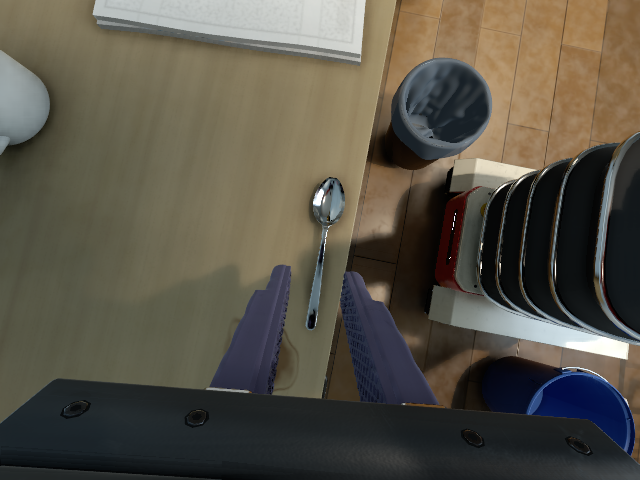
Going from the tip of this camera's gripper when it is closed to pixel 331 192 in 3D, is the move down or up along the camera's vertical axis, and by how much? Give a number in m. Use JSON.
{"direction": "up", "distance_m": 0.074}

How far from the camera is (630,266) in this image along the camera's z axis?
0.450 m

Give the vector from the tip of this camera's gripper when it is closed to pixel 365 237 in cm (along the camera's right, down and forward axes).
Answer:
(15.8, -3.9, 84.9)

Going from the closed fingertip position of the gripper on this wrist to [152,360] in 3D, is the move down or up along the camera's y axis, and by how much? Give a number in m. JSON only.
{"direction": "down", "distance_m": 0.077}

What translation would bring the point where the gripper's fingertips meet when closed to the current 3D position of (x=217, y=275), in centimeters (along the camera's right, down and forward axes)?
(-9.1, 0.2, 7.6)

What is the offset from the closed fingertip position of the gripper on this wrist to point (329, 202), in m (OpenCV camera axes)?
(0.011, -0.065, 0.081)

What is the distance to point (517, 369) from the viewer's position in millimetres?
912

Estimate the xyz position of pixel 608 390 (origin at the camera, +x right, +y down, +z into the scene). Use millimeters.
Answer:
(742, 387, 796)

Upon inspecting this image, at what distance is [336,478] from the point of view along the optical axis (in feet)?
0.180

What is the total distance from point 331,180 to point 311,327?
0.134 m

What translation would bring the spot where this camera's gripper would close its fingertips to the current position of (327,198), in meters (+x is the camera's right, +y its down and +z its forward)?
(0.010, -0.069, 0.081)

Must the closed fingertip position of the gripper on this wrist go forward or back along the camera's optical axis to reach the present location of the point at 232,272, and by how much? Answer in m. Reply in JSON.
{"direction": "forward", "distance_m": 0.077}

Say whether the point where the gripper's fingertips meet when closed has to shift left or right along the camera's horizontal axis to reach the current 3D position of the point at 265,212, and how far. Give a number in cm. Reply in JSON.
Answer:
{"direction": "left", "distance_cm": 4.8}

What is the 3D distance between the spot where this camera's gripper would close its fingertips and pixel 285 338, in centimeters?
9.9

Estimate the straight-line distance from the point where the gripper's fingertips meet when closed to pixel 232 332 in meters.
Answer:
0.118

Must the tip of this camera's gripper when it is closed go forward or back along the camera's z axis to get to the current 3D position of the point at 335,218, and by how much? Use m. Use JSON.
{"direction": "forward", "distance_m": 0.076}

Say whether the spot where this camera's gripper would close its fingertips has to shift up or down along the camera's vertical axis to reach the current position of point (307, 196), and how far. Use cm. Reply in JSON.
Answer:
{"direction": "up", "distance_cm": 7.1}

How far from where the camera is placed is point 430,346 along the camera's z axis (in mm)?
1033
